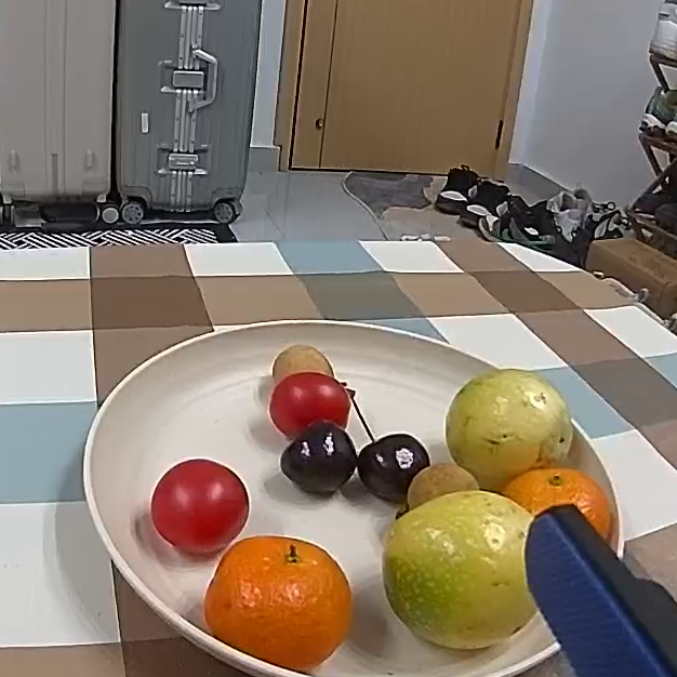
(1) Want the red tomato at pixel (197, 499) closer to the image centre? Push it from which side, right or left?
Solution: left
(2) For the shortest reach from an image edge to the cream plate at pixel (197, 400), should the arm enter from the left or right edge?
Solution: left
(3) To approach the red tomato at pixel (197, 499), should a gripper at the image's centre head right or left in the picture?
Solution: left
